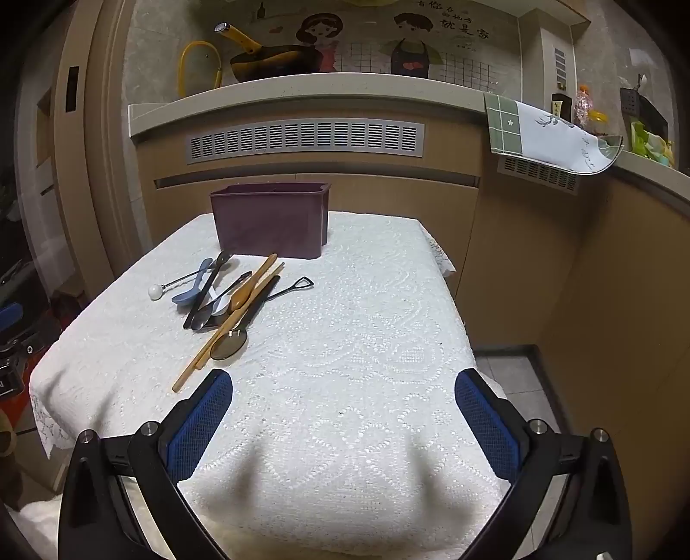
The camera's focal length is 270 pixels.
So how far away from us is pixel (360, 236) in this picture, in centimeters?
48.6cm
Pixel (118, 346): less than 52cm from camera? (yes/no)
yes
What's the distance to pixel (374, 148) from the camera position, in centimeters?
52.5cm
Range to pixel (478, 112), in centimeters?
42.8cm
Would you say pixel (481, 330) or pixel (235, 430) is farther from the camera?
pixel (481, 330)
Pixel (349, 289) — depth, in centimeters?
33.6cm
